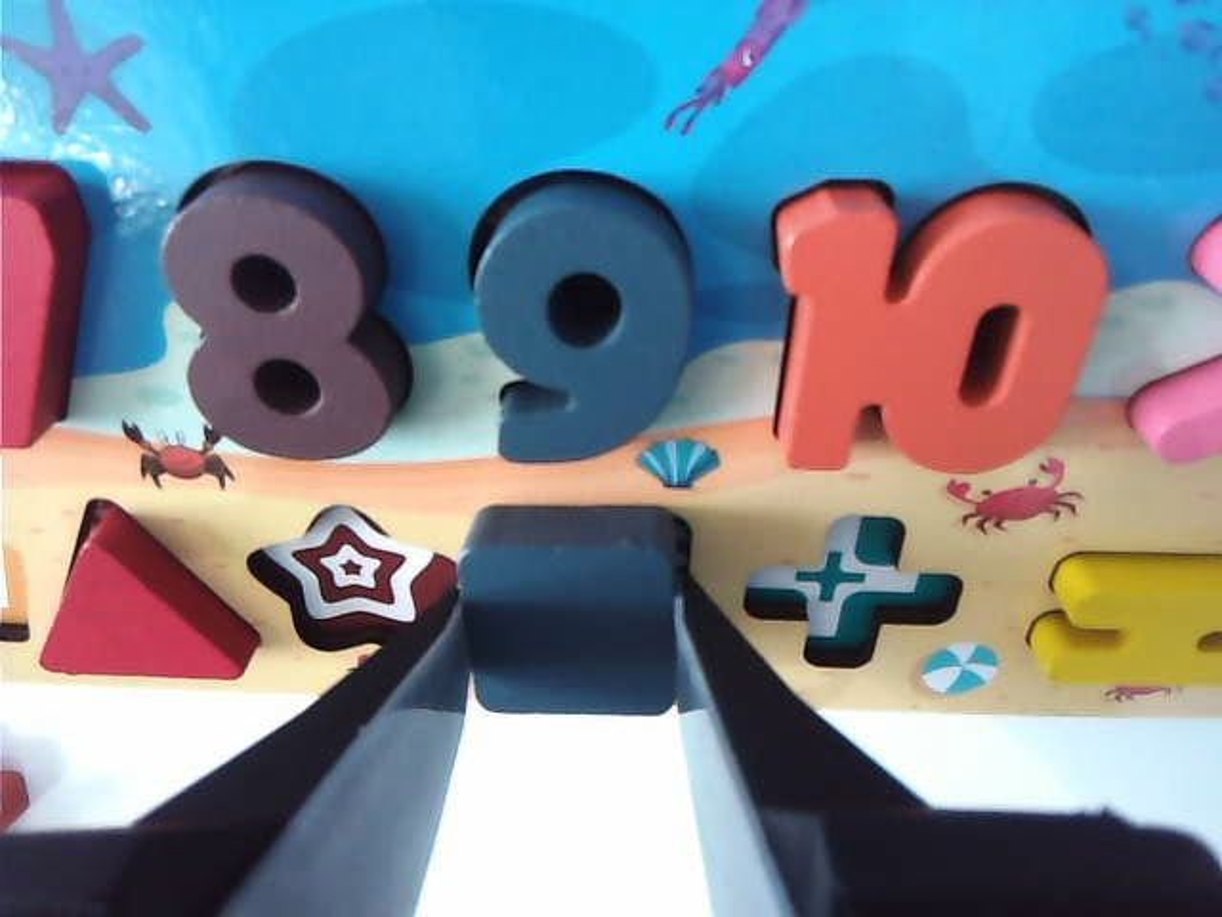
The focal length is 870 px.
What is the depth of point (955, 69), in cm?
9.8
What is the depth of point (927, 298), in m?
0.106
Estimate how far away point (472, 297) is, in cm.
11.5
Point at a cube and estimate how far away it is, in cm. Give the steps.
Position in the image: (573, 608)
Opposite edges: (573, 507), (573, 713)
Size in the image = 713 - 507 = 206 px
True size ~ 3.2 cm
Depth = focal length * true size / size in the image = 870 * 3.2 / 206 = 13.5 cm
